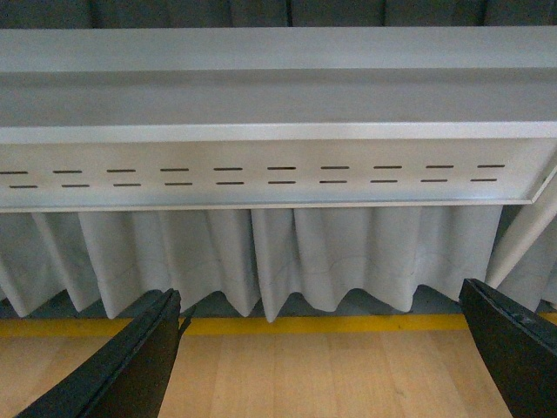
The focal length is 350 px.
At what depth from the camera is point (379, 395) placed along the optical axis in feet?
2.225

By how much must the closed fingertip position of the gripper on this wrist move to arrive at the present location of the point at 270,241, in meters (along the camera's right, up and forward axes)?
(-0.025, -0.034, 0.586)

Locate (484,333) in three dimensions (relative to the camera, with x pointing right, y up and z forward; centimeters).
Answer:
(5.3, -3.1, 8.8)

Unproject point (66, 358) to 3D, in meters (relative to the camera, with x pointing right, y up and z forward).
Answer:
(-0.484, -0.331, 0.782)

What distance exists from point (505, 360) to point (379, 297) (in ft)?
2.204

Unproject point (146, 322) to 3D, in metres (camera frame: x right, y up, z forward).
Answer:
(-0.032, -0.026, 0.082)

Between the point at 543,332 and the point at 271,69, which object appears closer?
the point at 543,332

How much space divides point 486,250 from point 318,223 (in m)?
0.338

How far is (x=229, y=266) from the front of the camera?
2.394 ft

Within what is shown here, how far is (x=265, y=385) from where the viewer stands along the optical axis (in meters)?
0.696

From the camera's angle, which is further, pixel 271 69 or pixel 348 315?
pixel 348 315

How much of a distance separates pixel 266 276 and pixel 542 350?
64.2 centimetres

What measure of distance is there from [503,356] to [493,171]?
1.870ft

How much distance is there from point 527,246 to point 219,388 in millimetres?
656

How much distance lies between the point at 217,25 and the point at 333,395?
0.703 m

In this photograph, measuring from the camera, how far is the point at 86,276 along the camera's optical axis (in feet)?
2.505

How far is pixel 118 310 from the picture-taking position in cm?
75.9

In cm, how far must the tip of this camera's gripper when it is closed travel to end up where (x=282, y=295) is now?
67.9

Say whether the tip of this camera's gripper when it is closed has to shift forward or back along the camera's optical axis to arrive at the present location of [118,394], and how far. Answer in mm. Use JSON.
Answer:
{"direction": "back", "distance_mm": 32}

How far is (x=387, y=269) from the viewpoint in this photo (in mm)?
715

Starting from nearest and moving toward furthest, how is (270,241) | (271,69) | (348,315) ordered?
(271,69)
(270,241)
(348,315)

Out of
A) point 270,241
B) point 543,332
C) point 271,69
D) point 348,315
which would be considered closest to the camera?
point 543,332

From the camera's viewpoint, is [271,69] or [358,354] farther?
[358,354]

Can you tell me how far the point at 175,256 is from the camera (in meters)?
0.720

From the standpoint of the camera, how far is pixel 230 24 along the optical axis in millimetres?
557

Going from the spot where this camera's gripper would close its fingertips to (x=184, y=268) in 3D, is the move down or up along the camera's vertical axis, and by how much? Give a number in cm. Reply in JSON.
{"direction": "down", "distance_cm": 9.6}

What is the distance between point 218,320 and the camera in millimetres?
842
